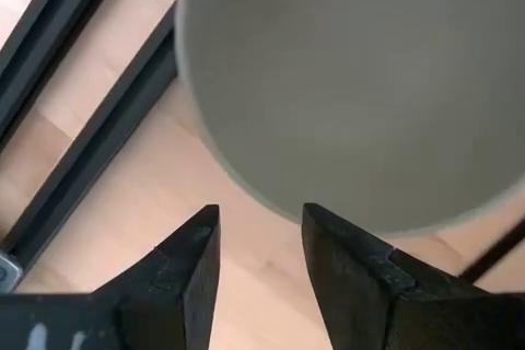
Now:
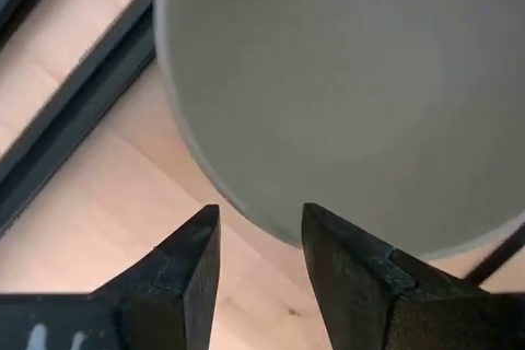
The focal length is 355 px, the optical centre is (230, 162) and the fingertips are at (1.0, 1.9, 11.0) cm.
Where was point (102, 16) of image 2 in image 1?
[151, 14]
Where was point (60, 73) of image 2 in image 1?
[119, 66]
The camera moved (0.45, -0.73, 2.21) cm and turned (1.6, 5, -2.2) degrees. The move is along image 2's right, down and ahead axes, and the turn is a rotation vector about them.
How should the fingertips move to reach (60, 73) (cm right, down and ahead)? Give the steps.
Same point in image 1: (119, 66)
Lens distortion: small
Without the rotation = (119, 66) rotated by (-1.6, -5, 2.2) degrees = (89, 69)
Parallax in x = 89 - 60 = 29 px
Pixels from centre = 89 - 230 = -141 px
Depth = (focal length * move right - pixels from centre * move ahead) / parallax = (355 * 0.45 - (-141) * 2.21) / 29 = (159.75 - (-311.61)) / 29 = 471.36 / 29 = 16.3 cm
Right of the camera = (x - centre x) * depth / focal length = (60 - 230) * 16.3 / 355 = -7.8 cm
Down from the camera = (y - centre y) * depth / focal length = (73 - 162) * 16.3 / 355 = -4.1 cm
Offset = (right, down, depth) - fingertips = (-7.8, -4.1, 16.3) - (1.0, 1.9, 11.0) = (-8.8, -6.0, 5.3) cm
Between the fingers? no
